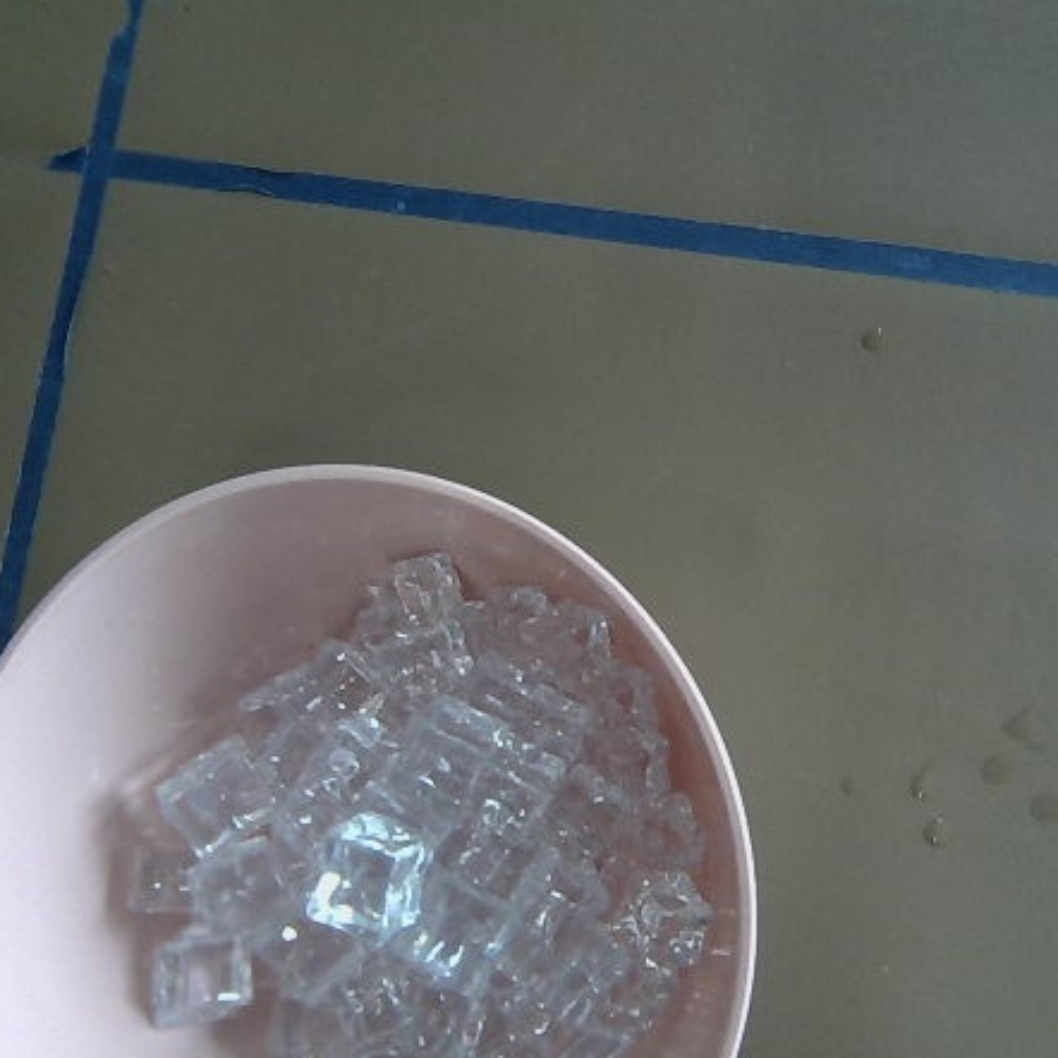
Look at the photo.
the ice at <202, 973> camera depth: 0.31 m
width (the ice at <202, 973>): 0.03 m
